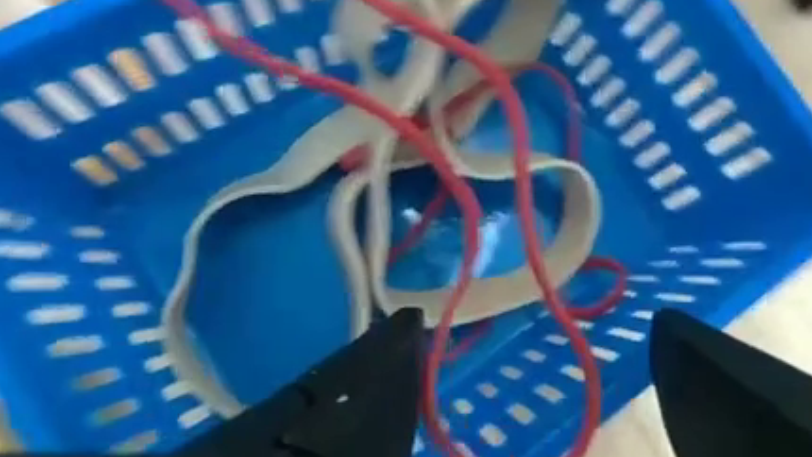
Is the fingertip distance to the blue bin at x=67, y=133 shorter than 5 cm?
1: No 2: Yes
1
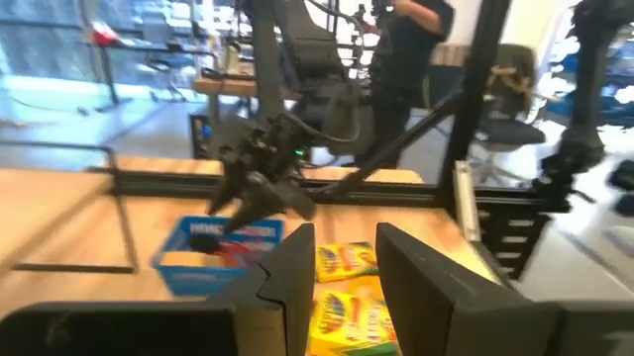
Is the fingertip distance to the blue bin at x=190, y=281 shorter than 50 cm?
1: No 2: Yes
2
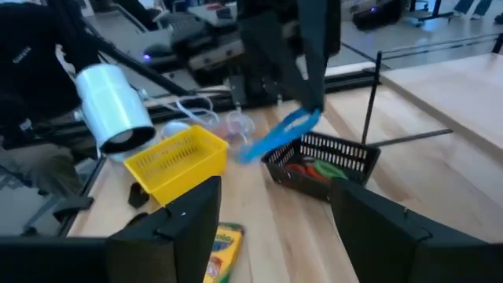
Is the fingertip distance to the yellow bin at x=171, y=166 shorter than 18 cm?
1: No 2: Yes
1
